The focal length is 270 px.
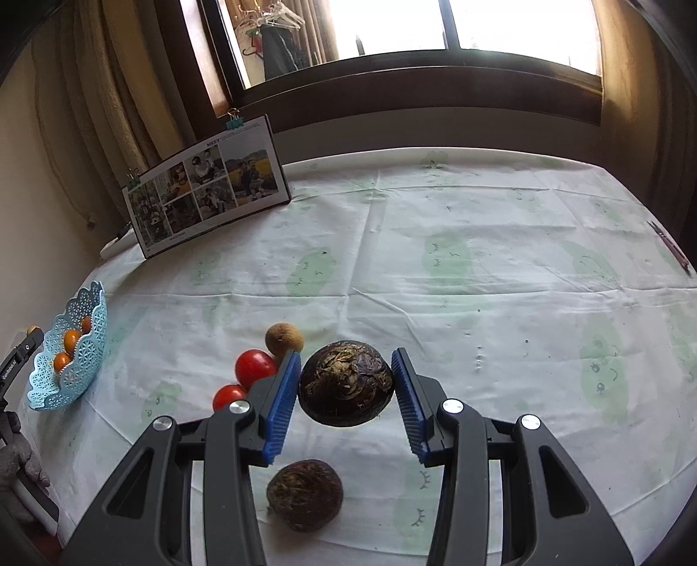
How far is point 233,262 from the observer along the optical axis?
0.291 m

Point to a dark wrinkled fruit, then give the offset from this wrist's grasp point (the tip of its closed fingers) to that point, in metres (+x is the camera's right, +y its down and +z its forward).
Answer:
(346, 382), offset (-0.001, 0.001, -0.029)

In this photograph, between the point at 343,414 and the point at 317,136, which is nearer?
the point at 343,414

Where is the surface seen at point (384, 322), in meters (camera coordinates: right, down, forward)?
(0.027, 0.026, 0.188)

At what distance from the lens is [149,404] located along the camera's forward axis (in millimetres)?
171

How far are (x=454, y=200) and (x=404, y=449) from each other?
267 millimetres

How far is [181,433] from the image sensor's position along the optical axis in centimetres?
6.5

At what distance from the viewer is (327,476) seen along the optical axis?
4.27 inches

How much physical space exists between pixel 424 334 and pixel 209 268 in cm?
25.9

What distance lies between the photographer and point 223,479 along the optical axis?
4.7 cm

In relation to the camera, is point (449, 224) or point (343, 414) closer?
point (343, 414)

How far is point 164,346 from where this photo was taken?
21.7 cm

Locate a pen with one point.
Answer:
[673, 249]

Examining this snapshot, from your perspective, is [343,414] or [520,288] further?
[520,288]

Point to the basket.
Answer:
(70, 362)

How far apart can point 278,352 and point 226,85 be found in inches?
36.70

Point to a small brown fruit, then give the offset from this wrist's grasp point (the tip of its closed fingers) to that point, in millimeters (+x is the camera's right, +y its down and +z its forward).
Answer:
(284,338), offset (-42, -2, 43)

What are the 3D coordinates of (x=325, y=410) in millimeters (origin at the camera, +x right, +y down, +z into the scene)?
(-8, 50, 100)

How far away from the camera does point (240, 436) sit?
0.066 meters

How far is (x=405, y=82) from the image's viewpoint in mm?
513

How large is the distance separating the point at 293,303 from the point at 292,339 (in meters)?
0.054
